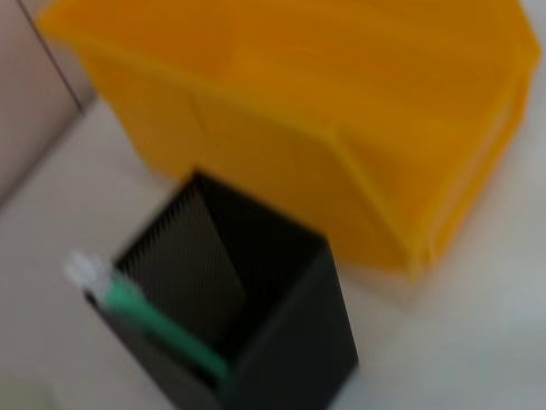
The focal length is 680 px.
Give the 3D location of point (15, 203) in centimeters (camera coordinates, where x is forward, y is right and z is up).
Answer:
(46.3, -17.1, 0.1)

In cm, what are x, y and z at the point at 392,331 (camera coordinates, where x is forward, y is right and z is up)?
(35.2, 6.2, -6.6)

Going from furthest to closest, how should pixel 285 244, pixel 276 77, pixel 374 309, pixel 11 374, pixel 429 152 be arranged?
1. pixel 276 77
2. pixel 429 152
3. pixel 374 309
4. pixel 11 374
5. pixel 285 244

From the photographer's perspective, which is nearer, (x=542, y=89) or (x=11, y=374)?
(x=11, y=374)

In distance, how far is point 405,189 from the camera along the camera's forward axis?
40.3cm

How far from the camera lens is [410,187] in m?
0.40

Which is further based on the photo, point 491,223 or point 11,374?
point 491,223

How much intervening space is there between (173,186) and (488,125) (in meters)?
0.20

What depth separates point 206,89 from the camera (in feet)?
1.01

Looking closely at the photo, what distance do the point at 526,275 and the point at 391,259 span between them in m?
0.08

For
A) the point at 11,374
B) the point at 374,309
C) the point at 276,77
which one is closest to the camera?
the point at 11,374

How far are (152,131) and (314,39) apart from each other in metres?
0.12

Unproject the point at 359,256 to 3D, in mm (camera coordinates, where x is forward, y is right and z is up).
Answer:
(361, 46, -27)

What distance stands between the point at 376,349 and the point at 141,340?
0.446 feet

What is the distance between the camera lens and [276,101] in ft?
1.53

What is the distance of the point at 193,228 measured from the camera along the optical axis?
0.31 meters

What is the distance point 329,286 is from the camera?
0.905 feet

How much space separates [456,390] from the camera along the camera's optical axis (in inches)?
12.90

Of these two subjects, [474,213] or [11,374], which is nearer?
[11,374]

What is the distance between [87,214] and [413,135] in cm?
21.3

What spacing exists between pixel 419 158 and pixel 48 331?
24.0cm

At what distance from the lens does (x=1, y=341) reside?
40.0cm

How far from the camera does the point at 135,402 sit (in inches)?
14.14
